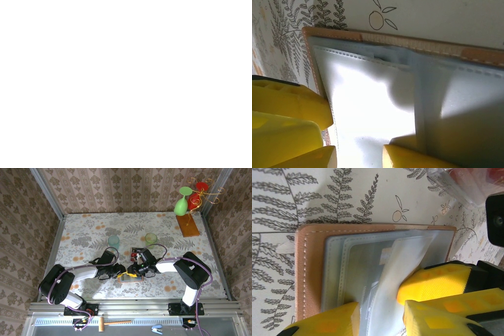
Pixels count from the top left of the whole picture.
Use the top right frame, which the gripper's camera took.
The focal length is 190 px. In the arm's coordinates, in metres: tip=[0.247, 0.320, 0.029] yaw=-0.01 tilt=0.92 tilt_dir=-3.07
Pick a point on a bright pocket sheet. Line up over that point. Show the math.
Bright pocket sheet: at (366, 110)
Spot straight below the gripper: (379, 141)
Gap right in the picture ~ -0.009 m
Gap up in the picture ~ 0.015 m
Picture right, in the arm's axes = (cos(yaw), sin(yaw)) = (cos(-0.01), sin(-0.01)) = (1.000, -0.010)
Picture up, in the arm's axes = (-sin(yaw), cos(yaw)) = (0.010, 1.000)
Move = gap right * picture right + gap up * picture up = -0.009 * (1.000, -0.010) + 0.015 * (0.010, 1.000) = (-0.009, 0.015) m
New position = tip + move = (0.247, 0.320) + (-0.009, 0.015) = (0.238, 0.335) m
Distance to move = sqrt((-0.009)**2 + 0.015**2) = 0.017 m
Already lined up (within 0.02 m)? 0.017 < 0.02, so yes
